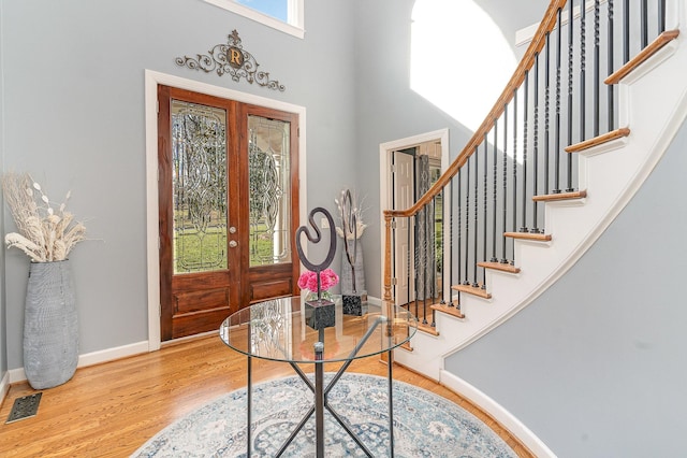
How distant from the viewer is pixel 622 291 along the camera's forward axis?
126 centimetres

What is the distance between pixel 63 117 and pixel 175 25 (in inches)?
50.7

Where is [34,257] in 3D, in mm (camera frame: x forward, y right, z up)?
(2295, -2148, -198)

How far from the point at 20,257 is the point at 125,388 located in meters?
1.21

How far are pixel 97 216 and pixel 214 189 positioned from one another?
0.98m

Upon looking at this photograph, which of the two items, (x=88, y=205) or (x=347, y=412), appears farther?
(x=88, y=205)

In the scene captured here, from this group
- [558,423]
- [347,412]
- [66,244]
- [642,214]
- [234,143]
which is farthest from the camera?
[234,143]

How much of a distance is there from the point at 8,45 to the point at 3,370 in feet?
7.43

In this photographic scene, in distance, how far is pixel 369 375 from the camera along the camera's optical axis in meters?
2.45

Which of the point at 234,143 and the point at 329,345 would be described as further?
the point at 234,143

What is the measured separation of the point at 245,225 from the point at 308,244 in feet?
2.87

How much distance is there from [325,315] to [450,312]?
3.09 feet

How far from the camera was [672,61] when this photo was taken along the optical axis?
1039 millimetres

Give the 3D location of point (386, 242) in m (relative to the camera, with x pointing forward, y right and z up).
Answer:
(2.71, 0.36, -0.11)

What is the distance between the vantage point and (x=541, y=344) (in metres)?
1.63

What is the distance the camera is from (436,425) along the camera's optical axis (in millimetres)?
1873

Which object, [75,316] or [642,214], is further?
[75,316]

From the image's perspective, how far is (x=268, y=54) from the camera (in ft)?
12.0

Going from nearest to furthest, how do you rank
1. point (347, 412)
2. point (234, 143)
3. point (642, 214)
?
1. point (642, 214)
2. point (347, 412)
3. point (234, 143)

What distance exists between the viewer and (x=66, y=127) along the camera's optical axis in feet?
8.34

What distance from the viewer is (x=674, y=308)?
3.57 ft

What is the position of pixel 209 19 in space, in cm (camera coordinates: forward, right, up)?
(322, -131, 204)

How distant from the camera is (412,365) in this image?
2.50m
